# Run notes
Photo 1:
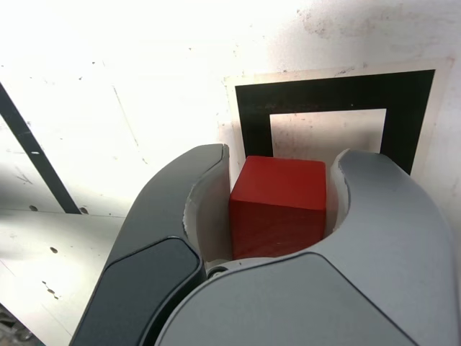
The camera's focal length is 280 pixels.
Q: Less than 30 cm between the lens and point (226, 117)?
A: Yes
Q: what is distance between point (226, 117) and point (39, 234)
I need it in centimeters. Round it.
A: Roughly 27 cm
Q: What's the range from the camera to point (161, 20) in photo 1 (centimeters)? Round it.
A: Roughly 15 cm
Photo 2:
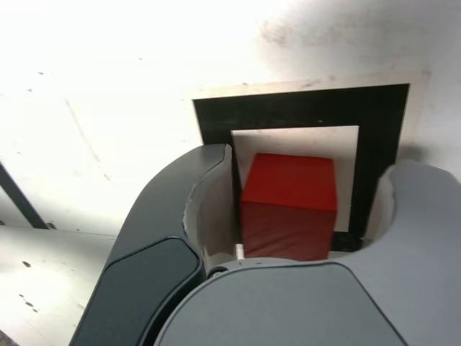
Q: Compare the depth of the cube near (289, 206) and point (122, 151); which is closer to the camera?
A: The cube near (289, 206)
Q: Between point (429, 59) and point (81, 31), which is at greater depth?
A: Point (81, 31)
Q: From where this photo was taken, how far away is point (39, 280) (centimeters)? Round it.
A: Roughly 33 cm
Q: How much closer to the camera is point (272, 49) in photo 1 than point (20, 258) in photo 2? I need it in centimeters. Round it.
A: 16 cm
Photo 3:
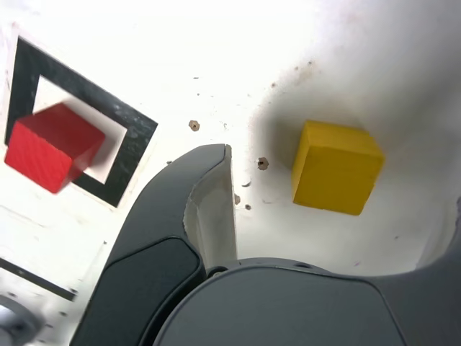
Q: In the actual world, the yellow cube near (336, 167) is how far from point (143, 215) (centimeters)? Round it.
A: Roughly 11 cm
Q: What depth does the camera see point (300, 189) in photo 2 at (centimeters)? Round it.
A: Roughly 13 cm
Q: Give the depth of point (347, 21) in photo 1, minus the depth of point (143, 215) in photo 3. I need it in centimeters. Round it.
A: 5 cm
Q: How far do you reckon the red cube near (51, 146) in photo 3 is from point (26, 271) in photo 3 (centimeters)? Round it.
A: Roughly 24 cm
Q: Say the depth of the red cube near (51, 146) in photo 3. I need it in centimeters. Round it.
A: Roughly 18 cm
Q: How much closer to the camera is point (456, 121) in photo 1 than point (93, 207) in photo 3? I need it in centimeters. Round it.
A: 11 cm
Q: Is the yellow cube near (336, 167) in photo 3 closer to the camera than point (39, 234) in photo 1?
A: Yes
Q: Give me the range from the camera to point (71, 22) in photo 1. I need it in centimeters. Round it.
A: Roughly 16 cm
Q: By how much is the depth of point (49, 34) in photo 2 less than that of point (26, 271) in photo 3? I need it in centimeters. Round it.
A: 19 cm
